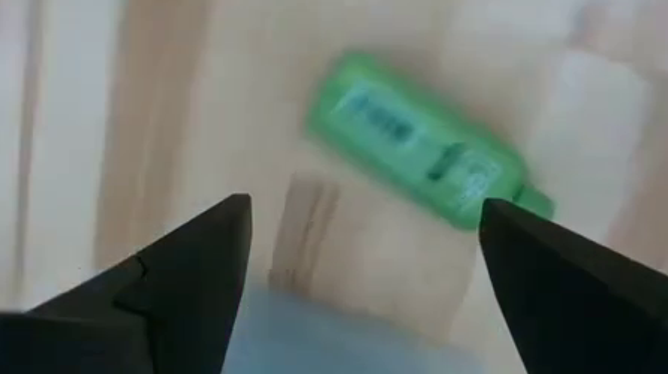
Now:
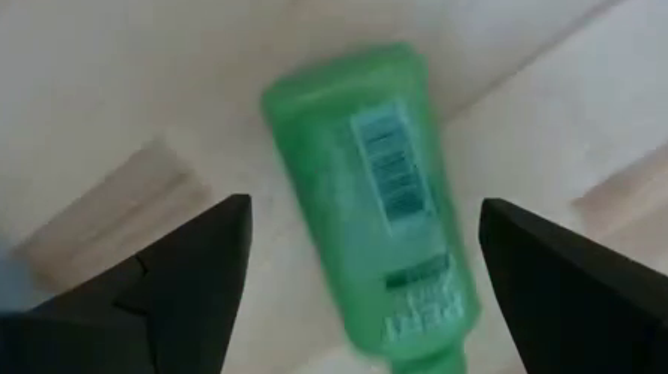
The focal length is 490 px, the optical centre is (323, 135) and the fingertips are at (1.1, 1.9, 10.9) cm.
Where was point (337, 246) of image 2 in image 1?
[389, 169]
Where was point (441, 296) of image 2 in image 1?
[476, 167]
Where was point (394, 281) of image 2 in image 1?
[435, 176]
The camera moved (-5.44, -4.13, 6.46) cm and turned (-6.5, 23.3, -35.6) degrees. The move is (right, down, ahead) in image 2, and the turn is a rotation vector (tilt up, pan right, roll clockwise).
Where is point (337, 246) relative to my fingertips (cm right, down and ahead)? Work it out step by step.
In image 1: (389, 169)
Lens distortion: small
Without the rotation = (389, 169) rotated by (6.5, -23.3, 35.6) degrees = (183, 87)
Shift in y = 87 - 246 = -159 px
Pixels from centre = 87 - 135 = -48 px
Depth = (focal length * move down - pixels from centre * move ahead) / shift = (490 * (-4.13) - (-48) * 6.46) / (-159) = (-2023.7 - (-310.08)) / (-159) = -1713.62 / (-159) = 10.8 cm
Right of the camera = (x - centre x) * depth / focal length = (337 - 323) * 10.8 / 490 = 0.3 cm
Down from the camera = (y - centre y) * depth / focal length = (246 - 135) * 10.8 / 490 = 2.4 cm
From the fingertips = (right, down, depth) - fingertips = (0.3, 2.4, 10.8) - (1.1, 1.9, 10.9) = (-0.8, 0.5, -0.1) cm
Would closing now pinch that exact spot? yes
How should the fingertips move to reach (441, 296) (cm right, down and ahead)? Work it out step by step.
In image 1: (476, 167)
Lens distortion: small
Without the rotation = (476, 167) rotated by (6.5, -23.3, 35.6) degrees = (255, 134)
Shift in x = 255 - 441 = -186 px
Pixels from centre = 255 - 323 = -68 px
Depth = (focal length * move right - pixels from centre * move ahead) / shift = (490 * (-5.44) - (-68) * 6.46) / (-186) = (-2665.6 - (-439.28)) / (-186) = -2226.32 / (-186) = 12.0 cm
Right of the camera = (x - centre x) * depth / focal length = (441 - 323) * 12.0 / 490 = 2.9 cm
Down from the camera = (y - centre y) * depth / focal length = (296 - 135) * 12.0 / 490 = 3.9 cm
From the fingertips = (right, down, depth) - fingertips = (2.9, 3.9, 12.0) - (1.1, 1.9, 10.9) = (1.8, 2.0, 1.1) cm
Would closing now pinch that exact spot? no
